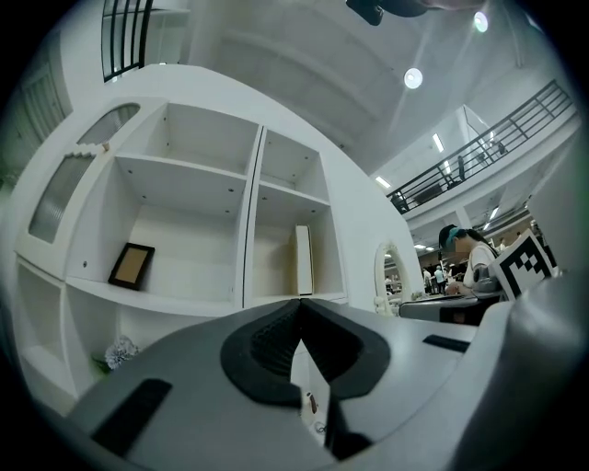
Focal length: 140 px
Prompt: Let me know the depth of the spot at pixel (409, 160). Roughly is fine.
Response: approximately 380 cm

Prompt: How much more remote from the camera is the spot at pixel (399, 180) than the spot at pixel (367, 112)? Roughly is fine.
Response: approximately 122 cm

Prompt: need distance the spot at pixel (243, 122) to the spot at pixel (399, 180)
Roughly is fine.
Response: approximately 587 cm

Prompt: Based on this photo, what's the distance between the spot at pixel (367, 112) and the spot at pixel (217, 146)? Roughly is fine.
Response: approximately 488 cm

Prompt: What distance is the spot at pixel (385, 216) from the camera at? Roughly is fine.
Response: approximately 135 cm

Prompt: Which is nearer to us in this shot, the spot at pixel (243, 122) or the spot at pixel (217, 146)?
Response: the spot at pixel (243, 122)

